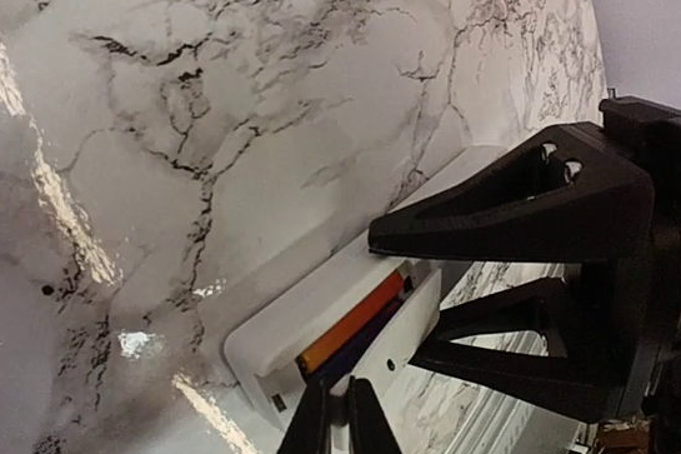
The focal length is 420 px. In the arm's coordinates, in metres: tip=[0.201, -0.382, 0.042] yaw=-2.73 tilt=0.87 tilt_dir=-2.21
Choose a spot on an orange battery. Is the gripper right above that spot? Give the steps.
Orange battery: at (340, 334)
Spot straight below the gripper: (339, 397)
Offset right in the image ≈ 0.013 m
Offset up in the image ≈ 0.010 m
Image right, in the arm's axes = (cos(yaw), sin(yaw)) = (cos(-2.73), sin(-2.73)) = (-0.916, -0.400)
Image up, in the arm's axes = (-sin(yaw), cos(yaw)) = (0.400, -0.916)
Move = offset right × image right + offset up × image up = 0.013 × (-0.916, -0.400) + 0.010 × (0.400, -0.916) = (-0.008, -0.014) m
New position = tip + move = (0.201, -0.382) + (-0.008, -0.014) = (0.193, -0.396) m
Length of the move = √((-0.008)² + (-0.014)²) = 0.016 m
Lined up (within 0.02 m)? 0.016 < 0.02, so yes
